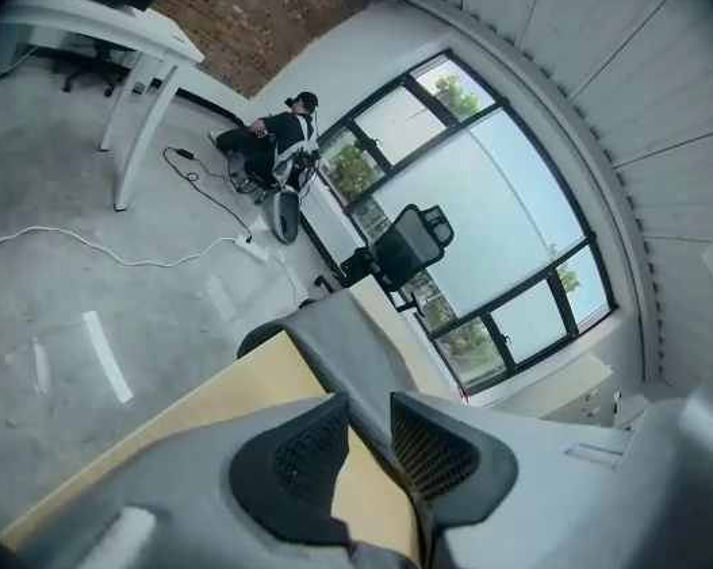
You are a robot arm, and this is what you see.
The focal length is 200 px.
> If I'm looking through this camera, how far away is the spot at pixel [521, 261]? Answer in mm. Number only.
1706
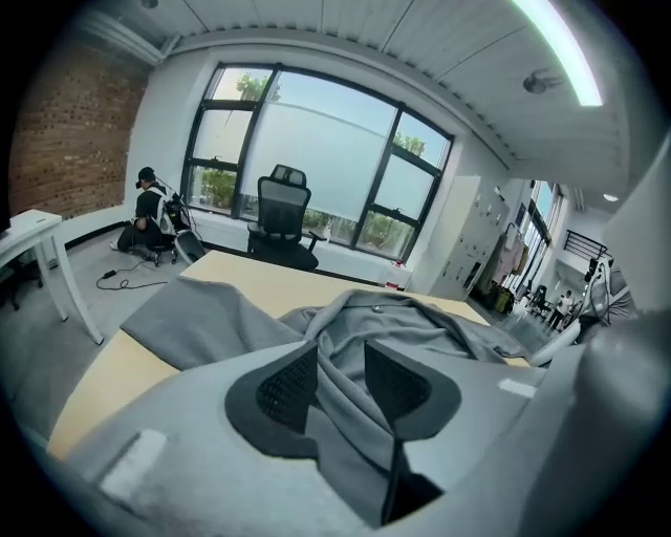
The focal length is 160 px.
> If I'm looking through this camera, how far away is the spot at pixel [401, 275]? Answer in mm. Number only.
2100
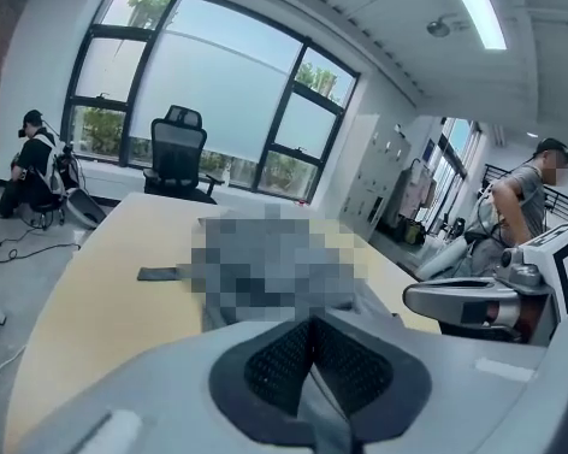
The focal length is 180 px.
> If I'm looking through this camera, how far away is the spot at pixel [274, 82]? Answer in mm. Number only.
1882
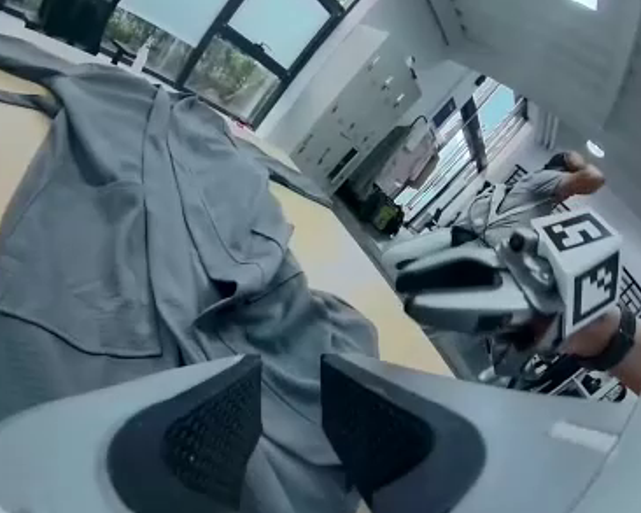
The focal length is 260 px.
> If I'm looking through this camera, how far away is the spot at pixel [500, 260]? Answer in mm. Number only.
242
